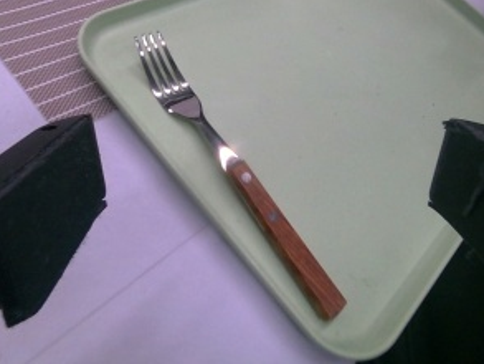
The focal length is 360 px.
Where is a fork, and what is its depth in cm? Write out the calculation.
Position in the image: (174, 93)
Edges: (138, 37), (333, 317)
Apparent size = sqrt((333 - 138)^2 + (317 - 37)^2) = 341 px
Physical size ≈ 21.5 cm
Distance from the camera = focal length * physical size / apparent size = 360 * 21.5 / 341 = 22.7 cm
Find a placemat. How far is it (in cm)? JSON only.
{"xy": [27, 5], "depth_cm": 24.0}
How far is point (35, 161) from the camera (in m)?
0.069
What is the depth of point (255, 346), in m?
0.180
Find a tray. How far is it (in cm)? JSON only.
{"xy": [336, 57], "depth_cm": 29.9}
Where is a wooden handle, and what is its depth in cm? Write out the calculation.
Position in the image: (321, 293)
Edges: (235, 163), (336, 314)
Apparent size = sqrt((336 - 235)^2 + (314 - 163)^2) = 182 px
Physical size ≈ 10.0 cm
Distance from the camera = focal length * physical size / apparent size = 360 * 10.0 / 182 = 19.8 cm
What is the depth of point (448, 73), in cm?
33.2
